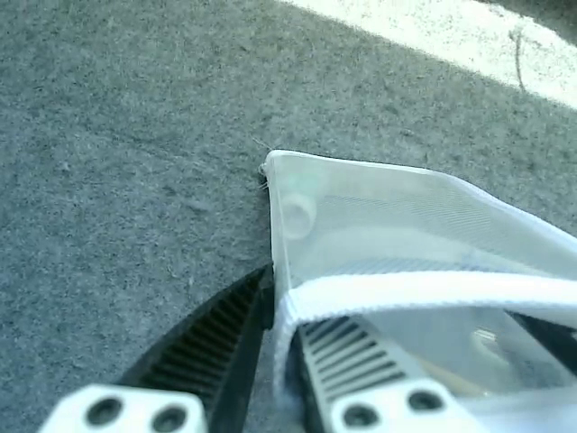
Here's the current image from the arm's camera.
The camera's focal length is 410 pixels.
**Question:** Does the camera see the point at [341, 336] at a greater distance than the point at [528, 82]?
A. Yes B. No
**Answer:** B

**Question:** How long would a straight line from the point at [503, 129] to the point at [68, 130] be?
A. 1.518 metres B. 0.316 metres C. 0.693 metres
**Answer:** B

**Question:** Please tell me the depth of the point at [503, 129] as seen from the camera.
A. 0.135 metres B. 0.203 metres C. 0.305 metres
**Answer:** C

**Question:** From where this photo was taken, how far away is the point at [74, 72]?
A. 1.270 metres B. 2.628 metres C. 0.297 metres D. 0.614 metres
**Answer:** C

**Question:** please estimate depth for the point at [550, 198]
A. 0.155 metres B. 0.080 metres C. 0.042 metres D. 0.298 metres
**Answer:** D

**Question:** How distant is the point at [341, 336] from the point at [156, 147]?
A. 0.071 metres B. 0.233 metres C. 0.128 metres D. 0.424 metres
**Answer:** B

